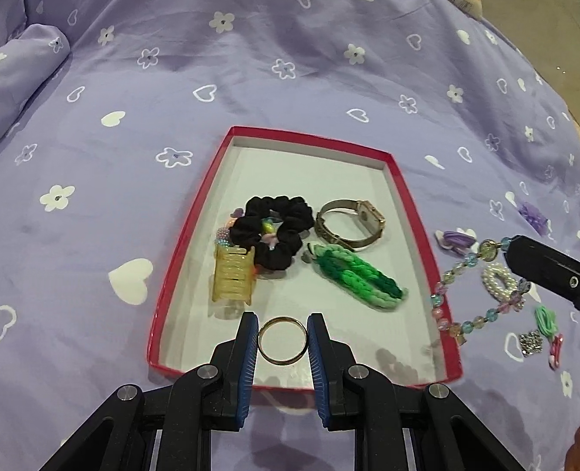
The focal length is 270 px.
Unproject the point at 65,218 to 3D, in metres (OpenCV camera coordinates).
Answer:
(-0.214, -0.020, 0.191)

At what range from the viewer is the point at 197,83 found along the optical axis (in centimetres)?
35.4

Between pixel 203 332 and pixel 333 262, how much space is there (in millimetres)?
114

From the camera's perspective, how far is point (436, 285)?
20.3 cm

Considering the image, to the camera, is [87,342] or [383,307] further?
[383,307]

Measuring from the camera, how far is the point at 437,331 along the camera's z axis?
190 millimetres

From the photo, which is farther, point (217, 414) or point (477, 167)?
point (477, 167)

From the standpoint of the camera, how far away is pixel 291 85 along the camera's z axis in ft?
1.275

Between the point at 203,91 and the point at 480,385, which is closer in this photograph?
the point at 480,385

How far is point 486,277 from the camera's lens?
0.816 ft

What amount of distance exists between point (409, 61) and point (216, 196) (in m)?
0.473

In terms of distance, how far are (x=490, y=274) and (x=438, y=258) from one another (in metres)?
0.077

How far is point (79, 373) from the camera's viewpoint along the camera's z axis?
0.117 meters

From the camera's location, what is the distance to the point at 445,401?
0.057 m

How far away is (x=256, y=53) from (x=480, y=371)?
0.518 meters

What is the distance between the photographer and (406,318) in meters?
0.201

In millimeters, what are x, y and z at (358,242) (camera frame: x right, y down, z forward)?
(61, 5, 235)

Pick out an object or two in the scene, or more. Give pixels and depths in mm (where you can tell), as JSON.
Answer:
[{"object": "beaded bracelet", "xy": [464, 289]}, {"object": "red tray", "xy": [406, 211], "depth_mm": 272}, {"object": "thin gold ring", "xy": [283, 341]}, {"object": "black scrunchie", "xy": [274, 234], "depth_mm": 224}, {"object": "watch", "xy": [350, 226], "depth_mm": 264}, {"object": "green braided band", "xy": [357, 278]}]
